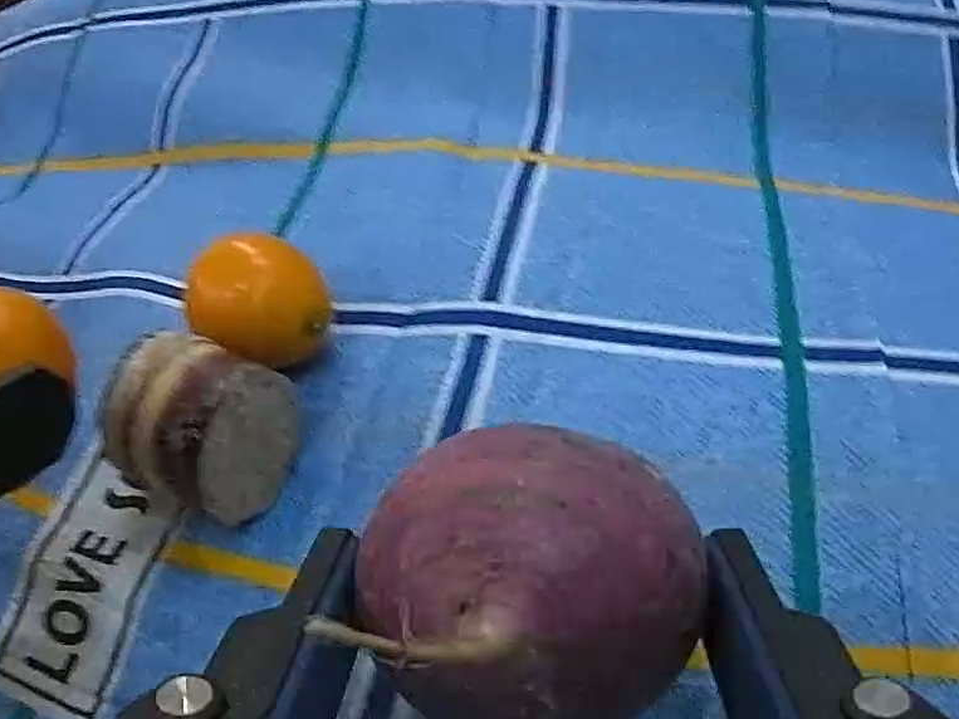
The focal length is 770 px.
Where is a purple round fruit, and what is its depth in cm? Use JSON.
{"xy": [528, 568], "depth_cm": 9.1}
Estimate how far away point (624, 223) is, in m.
0.222
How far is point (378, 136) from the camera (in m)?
0.266
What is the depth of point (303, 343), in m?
0.183
